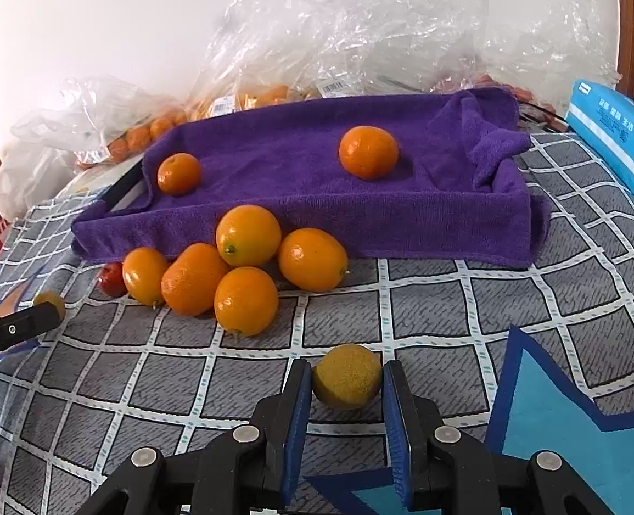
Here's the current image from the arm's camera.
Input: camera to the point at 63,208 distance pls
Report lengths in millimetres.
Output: 365
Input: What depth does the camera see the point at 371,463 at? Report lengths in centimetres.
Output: 10.2
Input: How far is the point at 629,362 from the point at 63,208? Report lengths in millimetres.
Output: 568
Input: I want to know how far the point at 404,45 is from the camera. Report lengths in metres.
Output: 0.309
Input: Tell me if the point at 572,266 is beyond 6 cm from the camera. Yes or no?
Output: yes
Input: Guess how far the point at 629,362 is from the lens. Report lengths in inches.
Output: 3.8
